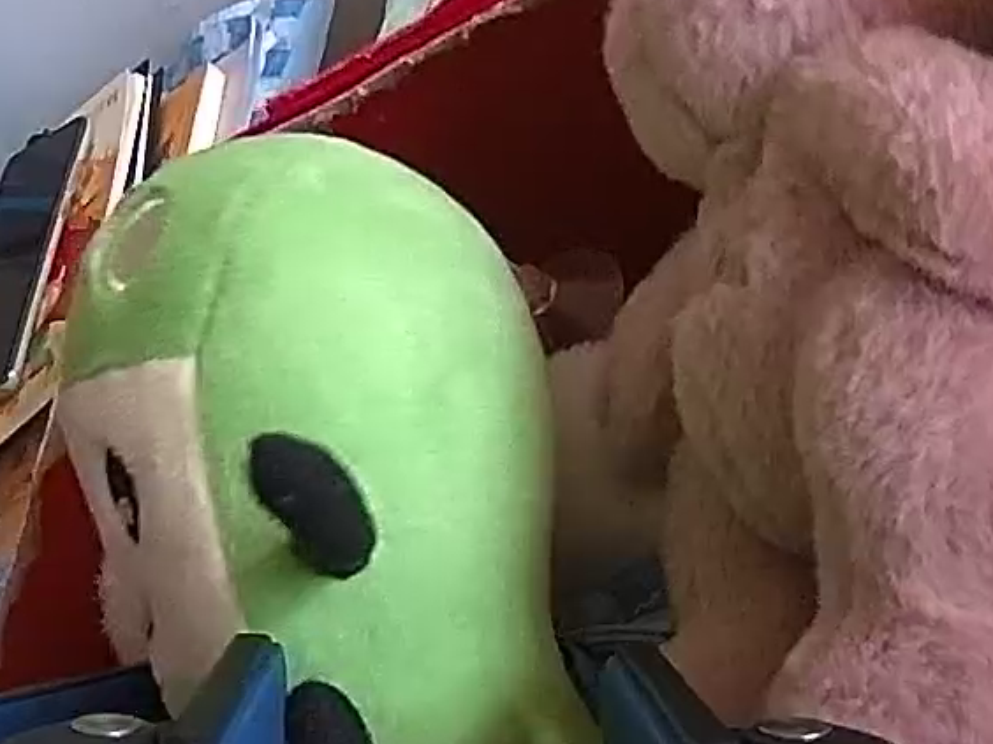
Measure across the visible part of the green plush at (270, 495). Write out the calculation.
Actual size ≈ 6.8 cm
Edge pixels: (103, 534), (549, 432)
Apparent size = √((549 − 103)² + (534 − 432)²) = 458 px
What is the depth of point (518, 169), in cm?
28.8
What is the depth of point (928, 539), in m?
0.13
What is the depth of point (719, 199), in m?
0.18
